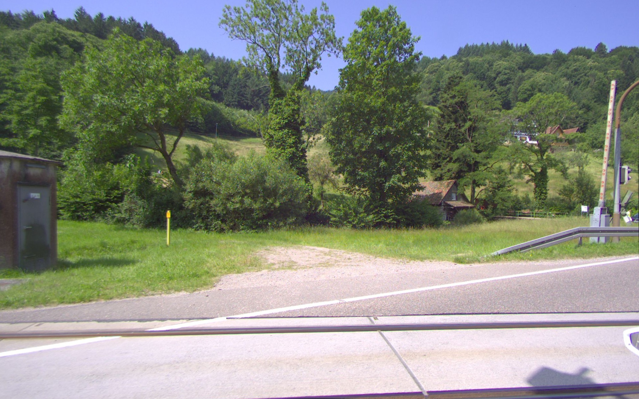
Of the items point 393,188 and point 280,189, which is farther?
point 393,188

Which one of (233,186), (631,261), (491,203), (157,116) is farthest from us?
(491,203)

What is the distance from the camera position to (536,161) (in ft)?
184

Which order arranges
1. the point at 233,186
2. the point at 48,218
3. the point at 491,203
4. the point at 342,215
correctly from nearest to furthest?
the point at 48,218 → the point at 233,186 → the point at 342,215 → the point at 491,203

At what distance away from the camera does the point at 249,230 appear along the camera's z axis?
58.6 feet

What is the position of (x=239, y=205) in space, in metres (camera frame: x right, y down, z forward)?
(-4.74, 0.19, 18.88)

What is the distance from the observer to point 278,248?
10.9m

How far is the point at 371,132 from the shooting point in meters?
26.9

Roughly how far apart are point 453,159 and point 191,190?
42.3m

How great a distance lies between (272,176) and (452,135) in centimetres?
4491

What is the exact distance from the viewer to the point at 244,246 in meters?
11.3

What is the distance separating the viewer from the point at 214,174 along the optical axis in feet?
65.4

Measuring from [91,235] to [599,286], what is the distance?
19.1m

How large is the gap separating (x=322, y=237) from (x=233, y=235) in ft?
15.0

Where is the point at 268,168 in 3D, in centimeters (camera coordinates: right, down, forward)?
(-295, -178, 1815)

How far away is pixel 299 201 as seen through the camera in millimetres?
19768

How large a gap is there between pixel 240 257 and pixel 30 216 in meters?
4.63

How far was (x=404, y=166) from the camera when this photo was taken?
26170mm

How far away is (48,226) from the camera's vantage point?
7.50 metres

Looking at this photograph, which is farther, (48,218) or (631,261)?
(631,261)

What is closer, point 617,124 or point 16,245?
point 16,245

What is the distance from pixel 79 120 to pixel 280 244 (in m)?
15.0

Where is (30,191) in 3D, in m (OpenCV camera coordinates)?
(-6.32, -0.21, 7.10)
